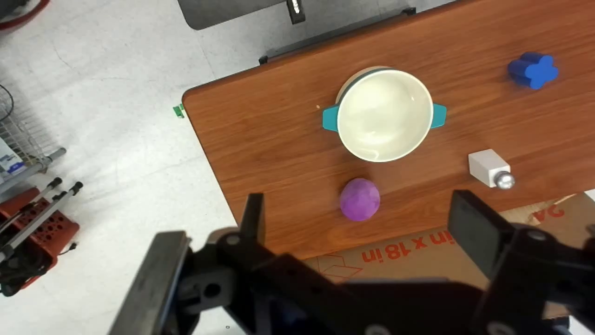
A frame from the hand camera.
(1) Between the white bottle near (488, 169) and point (558, 291), which is further from where the shot was taken? Format: JSON
Solution: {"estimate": "white bottle near (488, 169)"}
(2) Say the depth of point (427, 23). In centimetres, please. Format: JSON
Solution: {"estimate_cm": 46.2}
(3) Tell me the distance from the viewpoint to the blue flower-shaped block near (534, 70). In centimetres, please. Format: JSON
Solution: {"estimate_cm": 44.2}
(4) Distance of point (513, 140) from camera < 30 cm? Format: JSON
Solution: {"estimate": false}
